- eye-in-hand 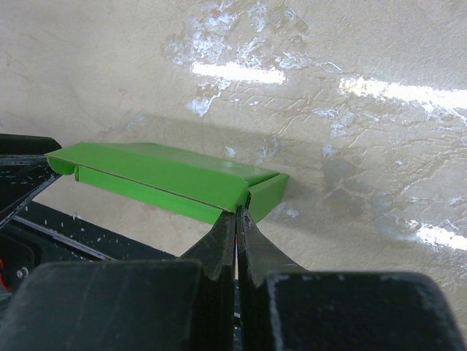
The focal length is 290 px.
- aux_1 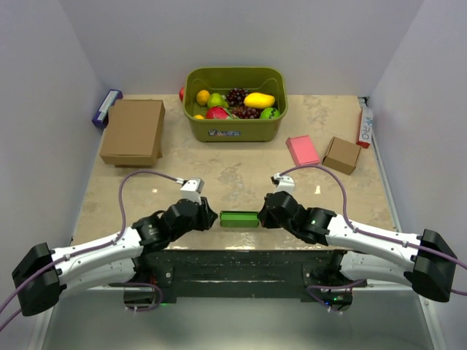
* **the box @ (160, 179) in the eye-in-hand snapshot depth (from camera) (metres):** 0.151
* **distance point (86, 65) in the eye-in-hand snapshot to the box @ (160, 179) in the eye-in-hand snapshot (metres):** 0.209
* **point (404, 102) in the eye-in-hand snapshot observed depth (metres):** 0.185
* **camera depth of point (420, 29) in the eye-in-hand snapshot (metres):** 0.177
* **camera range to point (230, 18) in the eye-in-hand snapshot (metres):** 0.222
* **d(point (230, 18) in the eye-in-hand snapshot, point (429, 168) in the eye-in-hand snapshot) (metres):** 0.181
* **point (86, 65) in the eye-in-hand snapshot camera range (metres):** 0.285
